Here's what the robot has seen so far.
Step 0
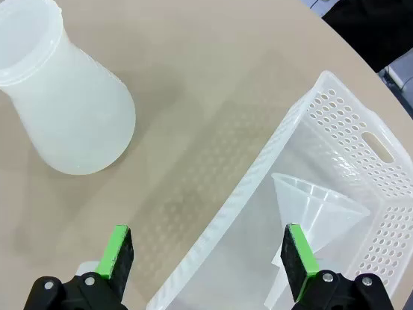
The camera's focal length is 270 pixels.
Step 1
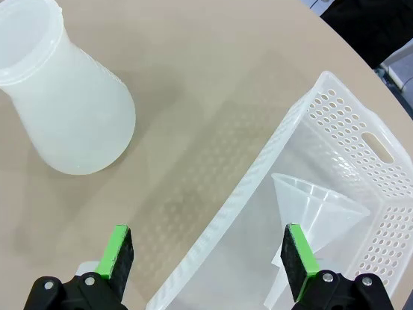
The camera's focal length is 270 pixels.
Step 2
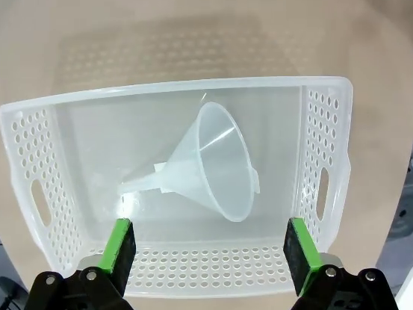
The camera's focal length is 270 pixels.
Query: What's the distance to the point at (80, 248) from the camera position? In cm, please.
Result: 29.9
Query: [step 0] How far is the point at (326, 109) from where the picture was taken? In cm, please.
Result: 26.3
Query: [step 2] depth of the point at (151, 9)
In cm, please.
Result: 22.2
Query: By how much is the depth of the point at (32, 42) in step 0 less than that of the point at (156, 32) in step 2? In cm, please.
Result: 14.0
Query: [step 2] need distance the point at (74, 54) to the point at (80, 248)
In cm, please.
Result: 22.8
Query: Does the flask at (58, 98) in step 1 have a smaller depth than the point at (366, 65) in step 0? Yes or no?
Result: Yes.
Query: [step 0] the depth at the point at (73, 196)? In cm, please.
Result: 23.8
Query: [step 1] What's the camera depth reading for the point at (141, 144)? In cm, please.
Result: 25.9
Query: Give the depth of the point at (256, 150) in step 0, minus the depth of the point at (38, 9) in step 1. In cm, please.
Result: 19.0
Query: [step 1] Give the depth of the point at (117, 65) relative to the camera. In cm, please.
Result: 26.3
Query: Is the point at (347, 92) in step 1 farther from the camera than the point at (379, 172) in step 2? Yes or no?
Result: No.
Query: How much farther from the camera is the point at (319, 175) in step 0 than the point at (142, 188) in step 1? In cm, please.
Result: 4.1
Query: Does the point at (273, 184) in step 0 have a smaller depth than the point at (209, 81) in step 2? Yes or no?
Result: No.
